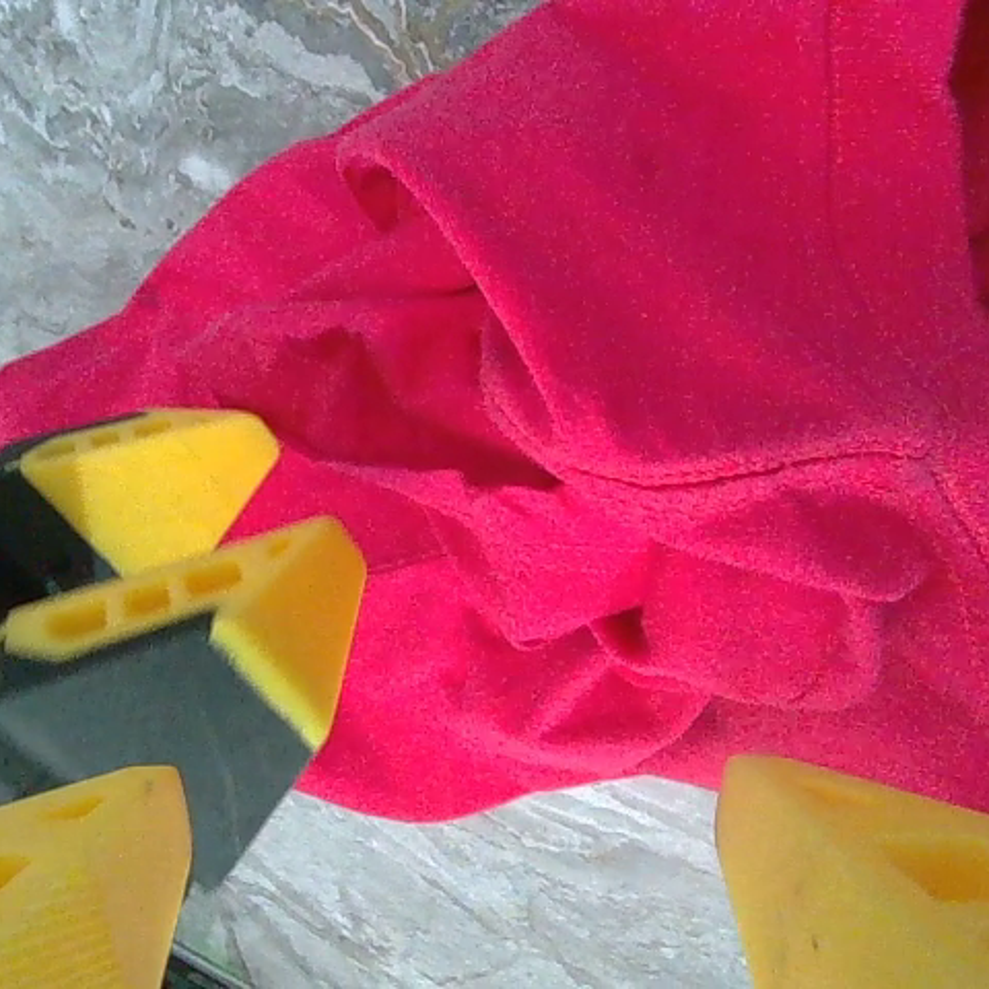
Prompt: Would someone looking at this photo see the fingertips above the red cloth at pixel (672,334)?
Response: No.

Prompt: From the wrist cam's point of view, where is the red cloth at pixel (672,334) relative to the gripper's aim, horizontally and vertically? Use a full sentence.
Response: Pointing the fingers straight at the red cloth at pixel (672,334) calls for a shift of 41 millimetres to the right and 36 millimetres up.

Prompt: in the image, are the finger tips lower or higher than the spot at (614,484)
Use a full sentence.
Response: In the image, the finger tips appear lower than the spot at (614,484).

